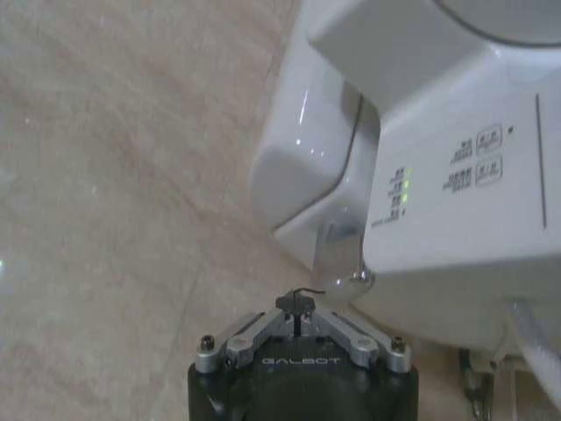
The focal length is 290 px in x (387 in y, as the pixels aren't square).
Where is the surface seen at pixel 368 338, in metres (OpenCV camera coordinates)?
(0.039, 0.042, 0.127)

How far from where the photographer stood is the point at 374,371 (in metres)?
0.12

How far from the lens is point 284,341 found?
0.435ft

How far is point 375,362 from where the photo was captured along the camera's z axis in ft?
0.39

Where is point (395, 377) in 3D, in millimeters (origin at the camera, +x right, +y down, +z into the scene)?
(46, 49, 114)

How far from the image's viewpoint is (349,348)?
12.6 centimetres

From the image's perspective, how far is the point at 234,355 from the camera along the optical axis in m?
0.12

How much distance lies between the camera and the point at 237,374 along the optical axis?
0.11 meters

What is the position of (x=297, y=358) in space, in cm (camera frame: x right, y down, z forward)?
(0.6, 4.6, 12.0)

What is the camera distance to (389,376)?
11.5cm

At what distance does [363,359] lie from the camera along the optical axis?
0.386 ft

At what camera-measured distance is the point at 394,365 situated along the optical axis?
11.6 centimetres
